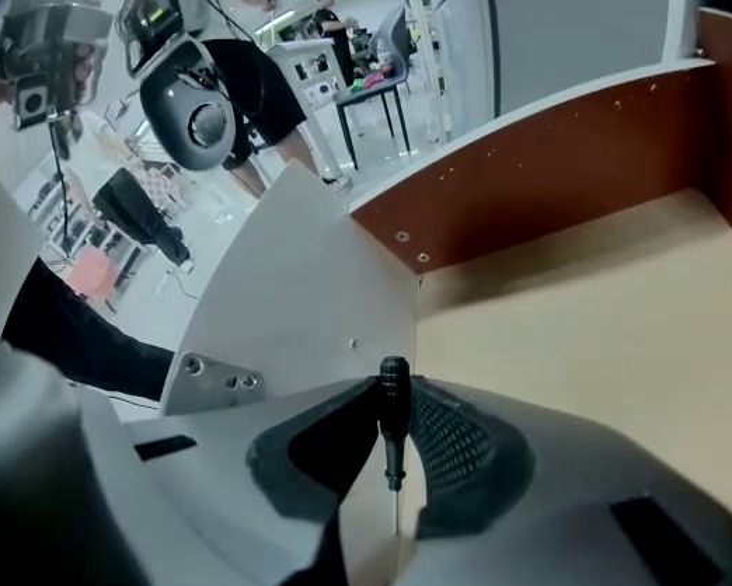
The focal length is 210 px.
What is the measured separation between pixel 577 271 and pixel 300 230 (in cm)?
18.2

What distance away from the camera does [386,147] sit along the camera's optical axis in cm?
120.3

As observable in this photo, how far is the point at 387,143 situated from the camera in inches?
48.25

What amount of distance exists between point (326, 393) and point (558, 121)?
0.18m

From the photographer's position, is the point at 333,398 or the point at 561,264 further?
the point at 561,264

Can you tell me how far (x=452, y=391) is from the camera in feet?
0.29

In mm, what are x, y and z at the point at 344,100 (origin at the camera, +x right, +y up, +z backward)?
(-139, 943, -814)

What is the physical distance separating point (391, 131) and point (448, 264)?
5.059ft

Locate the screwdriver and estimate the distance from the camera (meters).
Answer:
(391, 432), 0.109 meters

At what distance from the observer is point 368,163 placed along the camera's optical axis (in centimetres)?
117.2

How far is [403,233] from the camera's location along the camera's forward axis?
16.0 cm

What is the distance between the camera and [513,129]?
2.94 inches

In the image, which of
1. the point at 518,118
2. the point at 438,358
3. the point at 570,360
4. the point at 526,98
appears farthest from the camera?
the point at 526,98

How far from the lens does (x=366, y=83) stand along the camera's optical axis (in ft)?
2.57

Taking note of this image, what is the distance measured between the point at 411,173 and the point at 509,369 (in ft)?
0.47

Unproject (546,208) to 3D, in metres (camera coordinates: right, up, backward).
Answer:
(0.121, 0.056, -0.106)

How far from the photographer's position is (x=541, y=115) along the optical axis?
2.47 inches

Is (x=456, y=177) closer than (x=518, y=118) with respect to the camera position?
No
